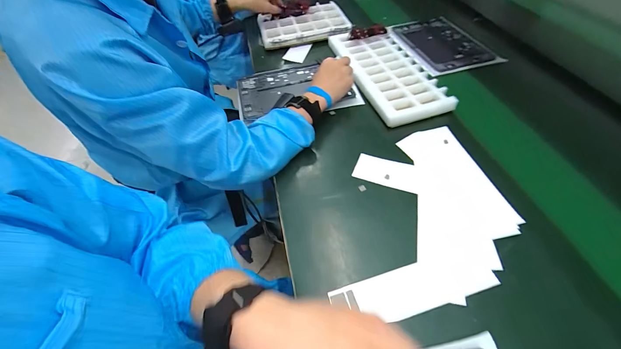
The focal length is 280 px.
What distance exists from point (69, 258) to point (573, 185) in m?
0.852

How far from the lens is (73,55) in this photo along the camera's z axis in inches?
12.73

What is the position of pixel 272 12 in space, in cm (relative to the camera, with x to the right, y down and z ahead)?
(-11.7, -49.7, 85.2)

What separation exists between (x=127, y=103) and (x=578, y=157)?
0.836m

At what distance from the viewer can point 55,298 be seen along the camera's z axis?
17.0cm

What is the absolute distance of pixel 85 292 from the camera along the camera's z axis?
18.6 centimetres

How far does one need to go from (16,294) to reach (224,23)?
0.817 metres

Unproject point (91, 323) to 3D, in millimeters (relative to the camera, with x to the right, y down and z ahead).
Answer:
(-145, 99, 184)

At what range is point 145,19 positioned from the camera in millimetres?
414

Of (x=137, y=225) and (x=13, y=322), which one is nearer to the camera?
(x=13, y=322)

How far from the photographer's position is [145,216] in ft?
0.998

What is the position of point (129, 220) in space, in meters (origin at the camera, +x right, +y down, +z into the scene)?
(-0.189, 0.048, 0.290)

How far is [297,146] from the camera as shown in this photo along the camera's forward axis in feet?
1.672

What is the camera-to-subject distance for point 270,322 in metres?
0.219

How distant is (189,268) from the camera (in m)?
0.279

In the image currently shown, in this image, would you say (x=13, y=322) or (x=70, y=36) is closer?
(x=13, y=322)

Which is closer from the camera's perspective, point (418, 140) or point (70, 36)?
point (70, 36)

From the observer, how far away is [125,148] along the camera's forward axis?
43.9 cm

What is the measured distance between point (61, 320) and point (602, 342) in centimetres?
53.4

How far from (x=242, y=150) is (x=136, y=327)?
0.282 meters

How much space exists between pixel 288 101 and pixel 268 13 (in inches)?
18.56

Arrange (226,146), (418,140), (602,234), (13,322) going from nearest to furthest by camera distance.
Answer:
(13,322) → (226,146) → (418,140) → (602,234)

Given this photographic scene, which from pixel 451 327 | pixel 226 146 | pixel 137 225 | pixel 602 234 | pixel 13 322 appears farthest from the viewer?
pixel 602 234
